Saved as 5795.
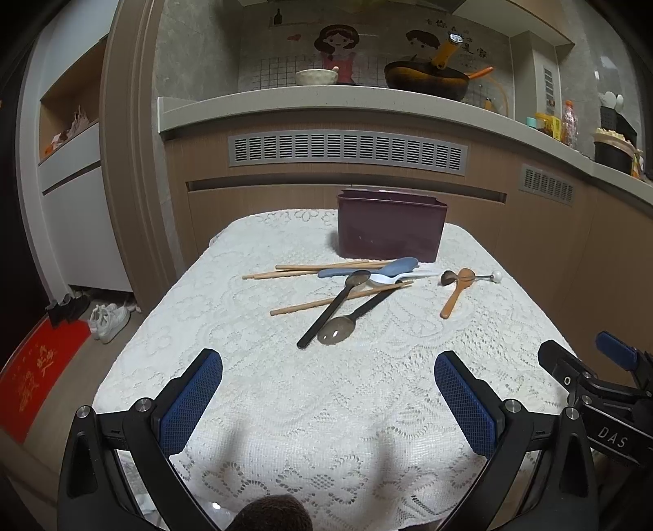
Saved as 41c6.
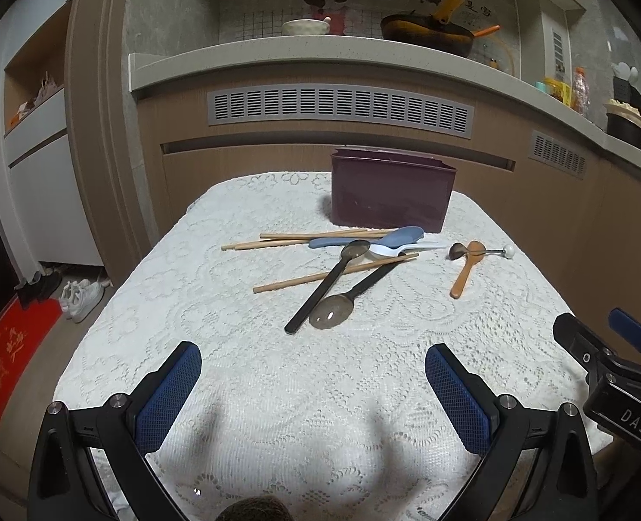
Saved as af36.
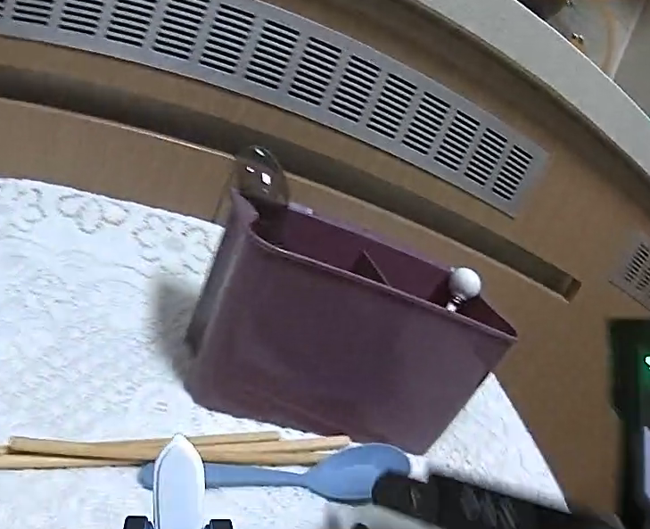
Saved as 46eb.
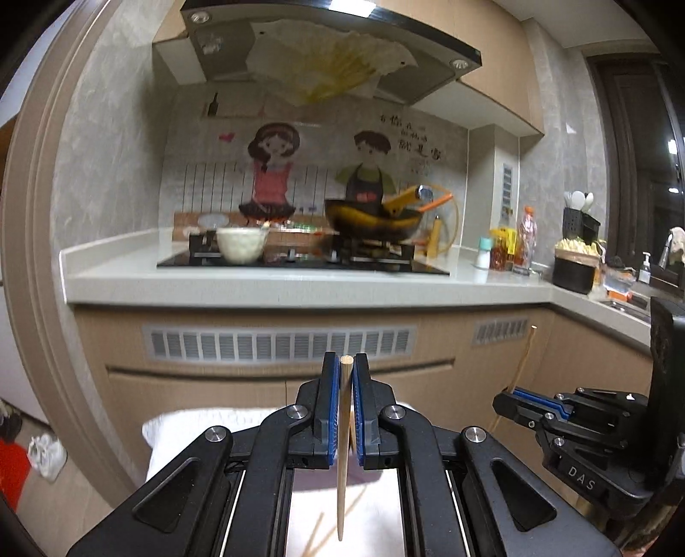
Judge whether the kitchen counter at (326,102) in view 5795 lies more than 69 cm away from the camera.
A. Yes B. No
B. No
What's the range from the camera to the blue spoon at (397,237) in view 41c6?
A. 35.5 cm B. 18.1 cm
A. 35.5 cm
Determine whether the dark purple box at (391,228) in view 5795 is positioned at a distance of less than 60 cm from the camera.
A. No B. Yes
B. Yes
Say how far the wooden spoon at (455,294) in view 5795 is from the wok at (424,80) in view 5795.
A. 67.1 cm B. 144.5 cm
A. 67.1 cm
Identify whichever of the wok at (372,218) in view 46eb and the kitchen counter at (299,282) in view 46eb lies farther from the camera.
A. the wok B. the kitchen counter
A. the wok
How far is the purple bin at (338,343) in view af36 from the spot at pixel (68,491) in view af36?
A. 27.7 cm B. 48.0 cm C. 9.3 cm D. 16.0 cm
D. 16.0 cm
